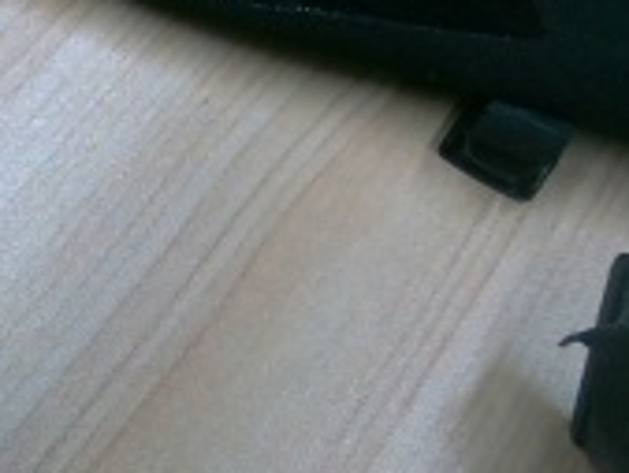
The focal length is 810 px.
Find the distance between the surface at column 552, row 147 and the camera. approx. 0.119 m
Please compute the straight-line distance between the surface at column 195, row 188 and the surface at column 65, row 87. approx. 0.024 m
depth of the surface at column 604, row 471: approx. 0.103 m
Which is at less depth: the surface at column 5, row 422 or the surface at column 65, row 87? the surface at column 5, row 422
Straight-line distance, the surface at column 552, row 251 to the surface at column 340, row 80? approx. 0.037 m
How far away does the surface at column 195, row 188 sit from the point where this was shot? approx. 0.109 m
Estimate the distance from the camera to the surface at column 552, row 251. approx. 0.116 m
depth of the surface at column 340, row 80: approx. 0.122 m
